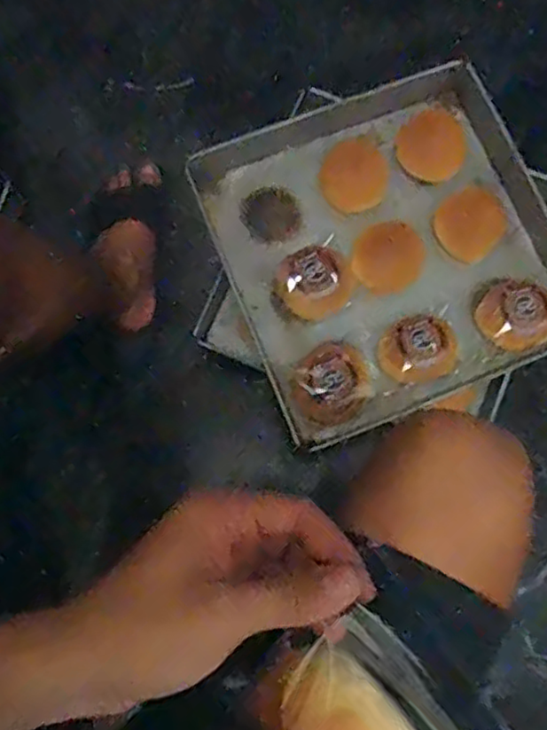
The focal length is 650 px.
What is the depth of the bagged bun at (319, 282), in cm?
88.6
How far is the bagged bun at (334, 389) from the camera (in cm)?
85.8
